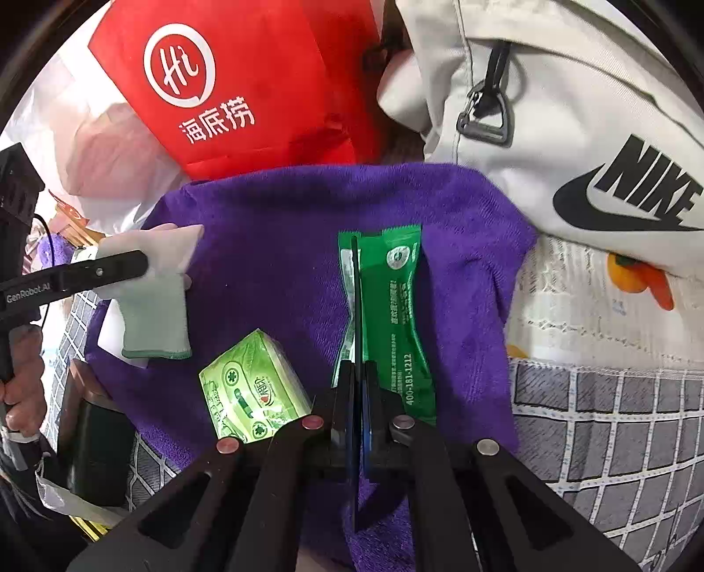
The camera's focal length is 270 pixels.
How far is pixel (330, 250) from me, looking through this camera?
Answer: Close to 18.0 cm.
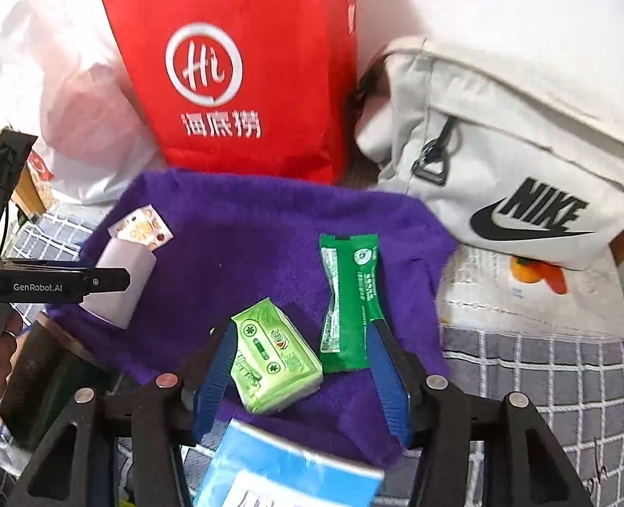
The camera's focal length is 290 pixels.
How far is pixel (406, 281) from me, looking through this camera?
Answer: Close to 22.0 cm.
